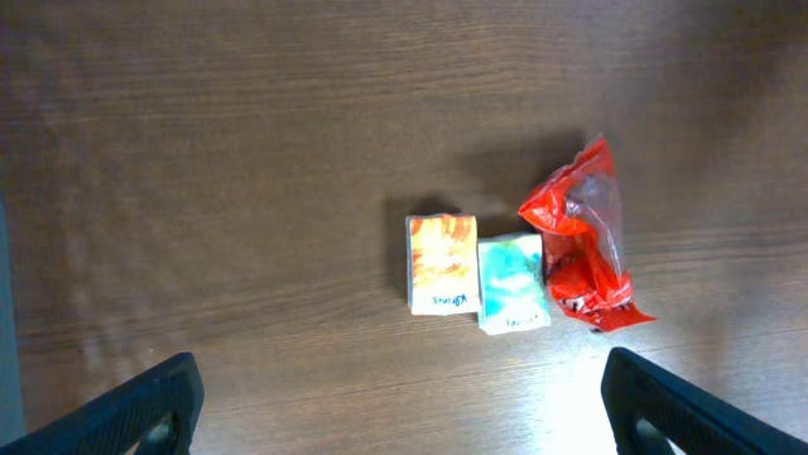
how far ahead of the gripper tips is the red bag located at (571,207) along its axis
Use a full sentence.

In the pointing direction, the distance still to close between the jaws and the red bag is 225 millimeters.

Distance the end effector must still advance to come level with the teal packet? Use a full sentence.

Along the tool axis, the teal packet sits beyond the tool tip by 186 millimeters.

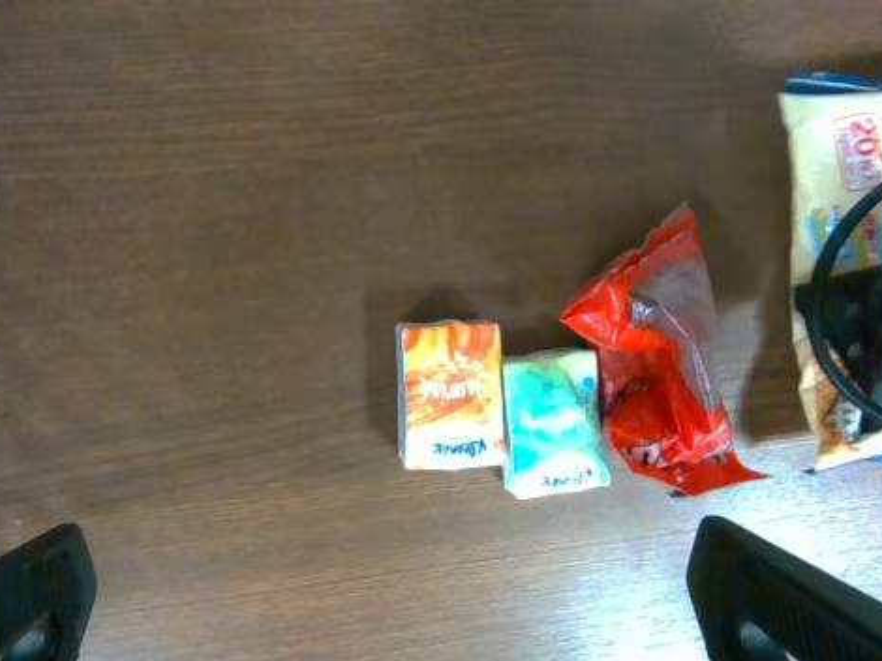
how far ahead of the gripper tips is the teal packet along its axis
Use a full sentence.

In the pointing direction, the distance still to close between the jaws and the teal packet is 205 millimeters.

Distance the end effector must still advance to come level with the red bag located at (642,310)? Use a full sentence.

Along the tool axis, the red bag sits beyond the tool tip by 213 millimeters.

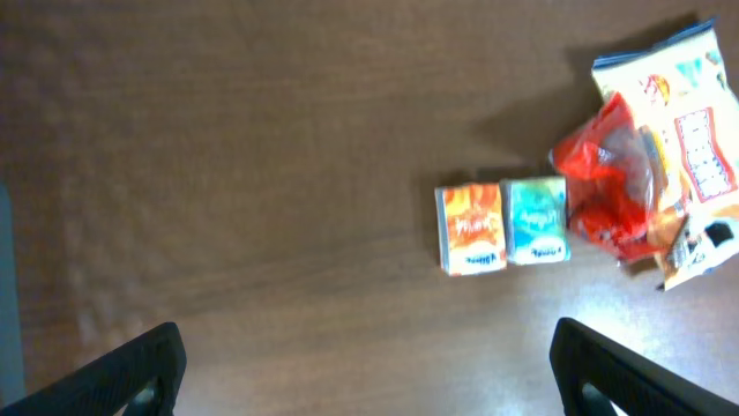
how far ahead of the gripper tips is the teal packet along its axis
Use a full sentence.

In the pointing direction, the distance still to close between the jaws and the teal packet is 220 millimeters.

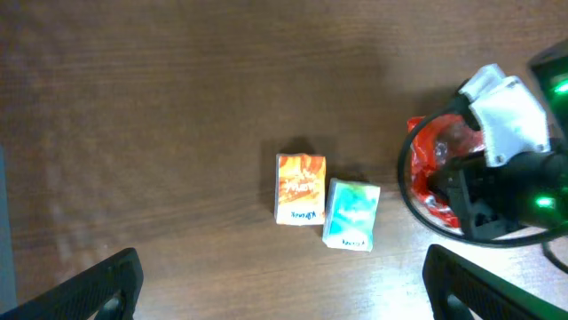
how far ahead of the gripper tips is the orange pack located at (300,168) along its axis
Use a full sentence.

In the pointing direction, the distance still to close between the jaws and the orange pack located at (300,168) is 201 millimeters.

